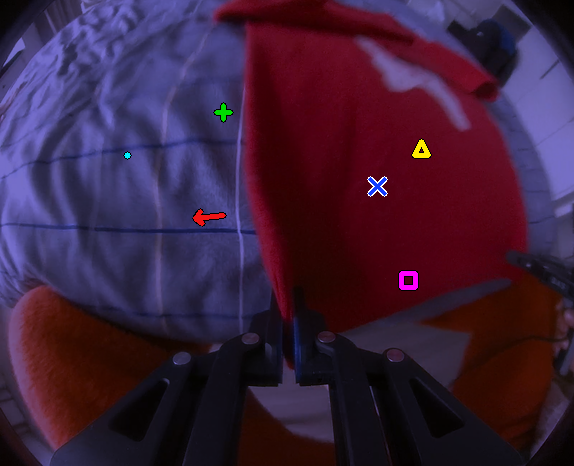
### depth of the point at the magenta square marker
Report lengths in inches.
5.3

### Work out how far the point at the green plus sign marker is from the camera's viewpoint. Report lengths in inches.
4.4

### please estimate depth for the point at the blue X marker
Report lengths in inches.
5.1

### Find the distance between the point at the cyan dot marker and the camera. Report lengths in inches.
3.8

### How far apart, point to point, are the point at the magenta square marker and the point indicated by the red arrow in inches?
5.5

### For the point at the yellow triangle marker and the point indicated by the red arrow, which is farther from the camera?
point at the yellow triangle marker

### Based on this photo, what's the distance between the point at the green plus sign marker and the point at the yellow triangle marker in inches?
5.8

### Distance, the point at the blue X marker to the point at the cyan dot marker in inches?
6.0

